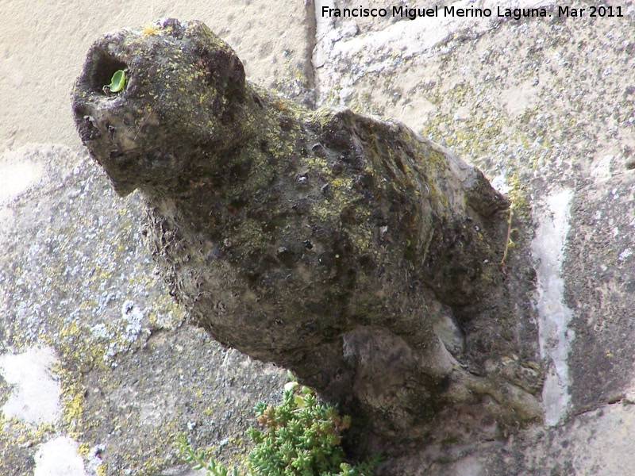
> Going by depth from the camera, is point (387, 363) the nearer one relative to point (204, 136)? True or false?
False
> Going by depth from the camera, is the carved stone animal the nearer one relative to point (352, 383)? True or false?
True
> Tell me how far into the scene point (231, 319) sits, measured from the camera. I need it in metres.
1.23 m
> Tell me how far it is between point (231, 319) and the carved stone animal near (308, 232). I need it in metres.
0.14 m
